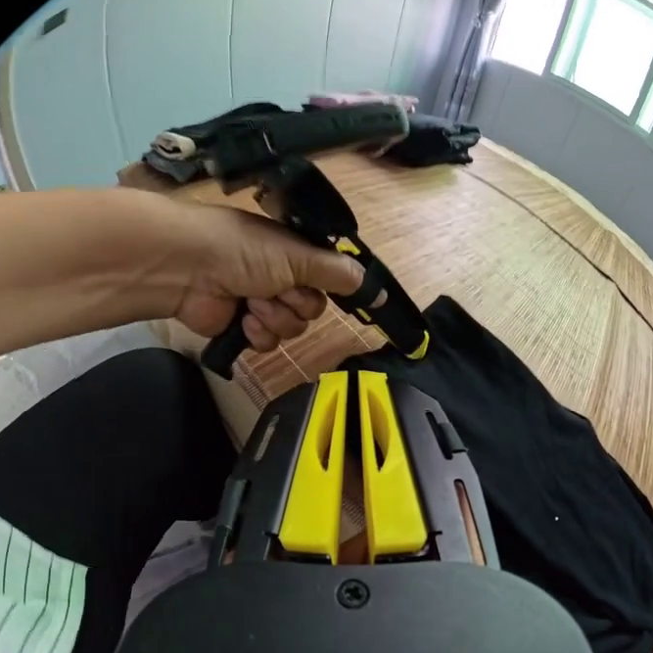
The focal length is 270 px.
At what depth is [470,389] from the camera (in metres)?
0.305

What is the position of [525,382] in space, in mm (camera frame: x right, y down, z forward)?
(272, 64, 308)

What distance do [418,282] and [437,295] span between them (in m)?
0.039

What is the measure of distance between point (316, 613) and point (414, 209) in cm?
73.2

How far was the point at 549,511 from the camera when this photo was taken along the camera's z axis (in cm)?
19.6

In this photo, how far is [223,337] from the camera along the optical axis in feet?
0.791

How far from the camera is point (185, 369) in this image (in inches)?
14.88

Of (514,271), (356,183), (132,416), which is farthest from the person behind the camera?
(356,183)

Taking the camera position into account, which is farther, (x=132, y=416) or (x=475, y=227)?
(x=475, y=227)

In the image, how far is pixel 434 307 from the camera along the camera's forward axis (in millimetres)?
387

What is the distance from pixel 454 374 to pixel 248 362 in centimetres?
26.1

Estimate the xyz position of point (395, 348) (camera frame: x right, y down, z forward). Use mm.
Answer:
(85, 25, 334)

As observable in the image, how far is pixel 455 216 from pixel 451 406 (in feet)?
1.807

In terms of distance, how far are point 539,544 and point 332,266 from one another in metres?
0.354

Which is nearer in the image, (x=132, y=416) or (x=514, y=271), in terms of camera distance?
(x=132, y=416)

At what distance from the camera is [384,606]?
3.2cm

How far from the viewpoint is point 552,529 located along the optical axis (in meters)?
0.181

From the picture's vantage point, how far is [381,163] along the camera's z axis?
83.8 cm

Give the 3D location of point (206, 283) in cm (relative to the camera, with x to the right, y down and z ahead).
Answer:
(-8.6, -3.4, 19.1)

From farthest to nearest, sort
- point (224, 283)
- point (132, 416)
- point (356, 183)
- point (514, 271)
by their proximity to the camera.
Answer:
point (356, 183) > point (514, 271) > point (132, 416) > point (224, 283)

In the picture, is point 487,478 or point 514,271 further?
point 514,271

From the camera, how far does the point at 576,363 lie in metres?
0.377

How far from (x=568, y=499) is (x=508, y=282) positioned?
1.406 ft
